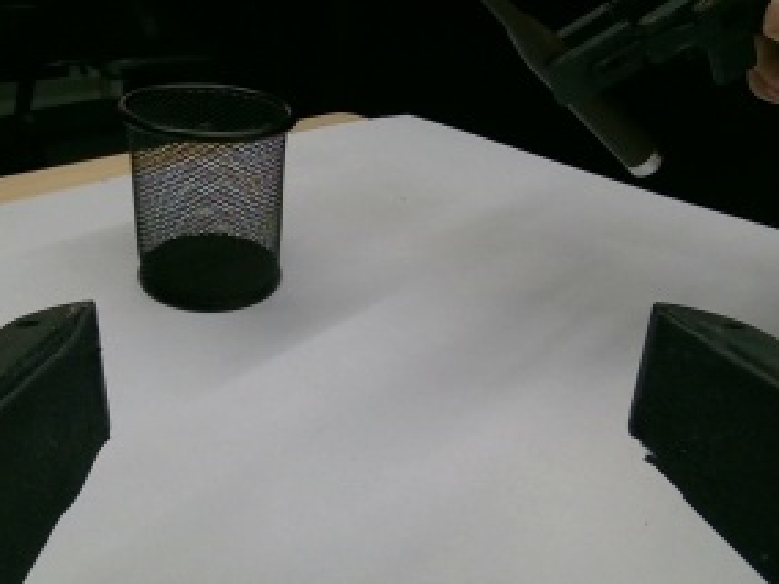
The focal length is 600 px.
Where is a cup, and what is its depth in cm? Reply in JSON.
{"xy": [209, 237], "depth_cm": 30.1}
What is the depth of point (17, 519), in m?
0.068
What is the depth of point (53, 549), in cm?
20.0
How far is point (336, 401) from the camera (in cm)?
27.6
